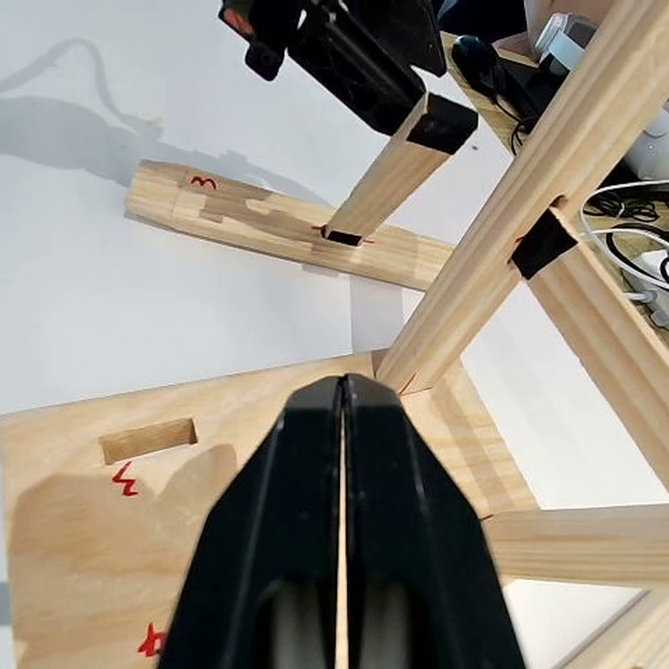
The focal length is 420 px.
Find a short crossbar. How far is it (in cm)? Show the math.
Location: (386, 174)
Edge pixels: (376, 156), (417, 187)
Apparent size = sqrt((417 - 376)^2 + (187 - 156)^2) = 51 px
Physical size: about 2.8 cm
Distance from the camera = focal length * physical size / apparent size = 420 * 2.8 / 51 = 23.1 cm
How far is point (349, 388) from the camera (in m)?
0.09
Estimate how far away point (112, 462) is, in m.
0.17
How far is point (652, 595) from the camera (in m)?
0.25
